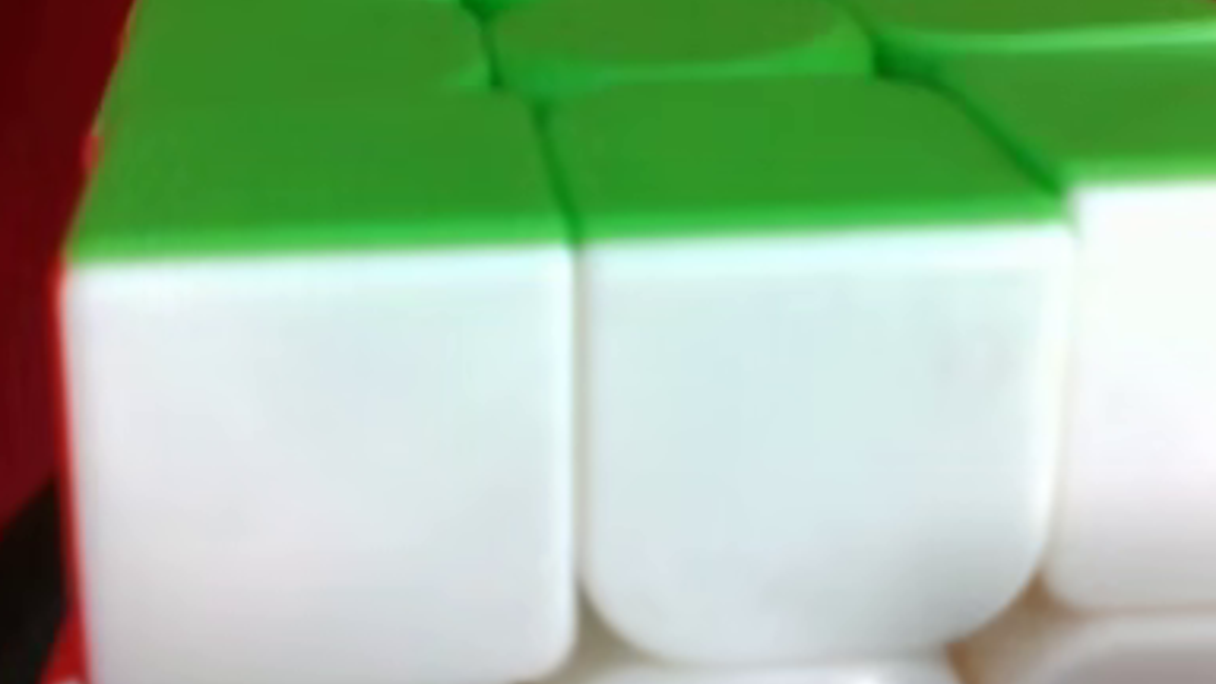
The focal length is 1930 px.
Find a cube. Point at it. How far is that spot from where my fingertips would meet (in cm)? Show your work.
Where the fingertips would meet: at (680, 538), depth ~ 12.0 cm
Cube: at (824, 283), depth ~ 6.9 cm
Forward = object depth - fingertip depth = 6.9 - 12.0 = -5.1 cm
Right of the fingertips ~ 0.4 cm
Down from the fingertips ~ -2.1 cm
Total distance = sqrt(forward**2 + right**2 + down**2) = sqrt((-5.1)**2 + 0.4**2 + (-2.1)**2) = 5.5 cm
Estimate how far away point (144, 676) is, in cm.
7.1
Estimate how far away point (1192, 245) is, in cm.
7.1
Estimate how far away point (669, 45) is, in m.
0.088
